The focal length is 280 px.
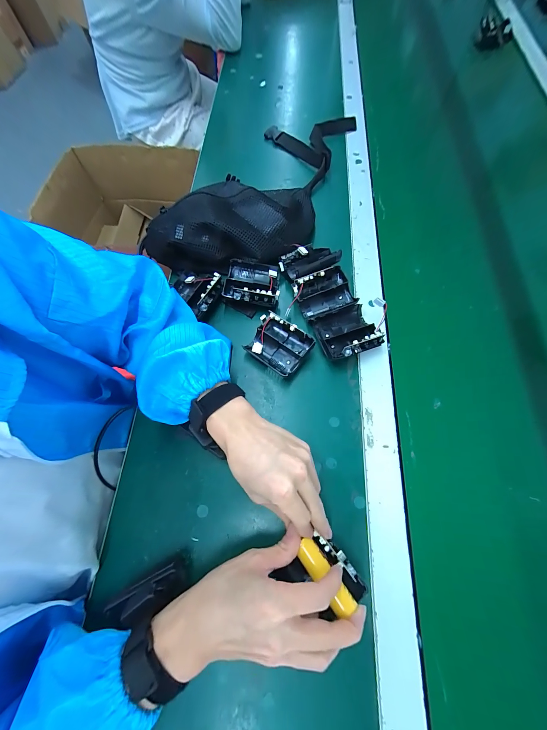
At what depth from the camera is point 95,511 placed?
302 millimetres

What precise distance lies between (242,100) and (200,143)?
0.893 ft

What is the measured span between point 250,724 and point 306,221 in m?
0.604

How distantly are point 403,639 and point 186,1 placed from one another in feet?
4.389

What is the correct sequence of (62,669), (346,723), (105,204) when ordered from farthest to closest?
1. (105,204)
2. (346,723)
3. (62,669)

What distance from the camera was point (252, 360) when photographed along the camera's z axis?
39.7 cm

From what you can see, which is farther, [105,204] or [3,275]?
[105,204]

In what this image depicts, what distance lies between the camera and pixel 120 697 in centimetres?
20.3

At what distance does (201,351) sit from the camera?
0.282 meters

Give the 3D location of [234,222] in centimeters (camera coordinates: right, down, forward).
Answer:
(-5.9, -21.6, 41.6)

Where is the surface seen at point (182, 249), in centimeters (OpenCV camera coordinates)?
(-13.6, -17.2, 41.0)

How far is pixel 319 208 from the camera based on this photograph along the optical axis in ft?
1.700

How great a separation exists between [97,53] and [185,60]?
0.981 feet

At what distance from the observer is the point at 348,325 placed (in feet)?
1.301

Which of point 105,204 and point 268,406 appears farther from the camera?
point 105,204

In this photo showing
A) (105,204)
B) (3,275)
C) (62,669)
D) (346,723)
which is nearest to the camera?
(3,275)

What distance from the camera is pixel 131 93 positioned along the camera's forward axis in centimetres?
85.1

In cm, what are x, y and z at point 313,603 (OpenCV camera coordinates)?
(3.2, 19.2, 22.2)

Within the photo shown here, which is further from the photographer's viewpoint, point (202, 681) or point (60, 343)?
point (202, 681)

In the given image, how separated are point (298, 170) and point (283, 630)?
2.354 ft

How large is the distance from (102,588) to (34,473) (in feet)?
0.586

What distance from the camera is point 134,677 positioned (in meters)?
0.204

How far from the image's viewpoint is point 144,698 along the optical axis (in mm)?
207
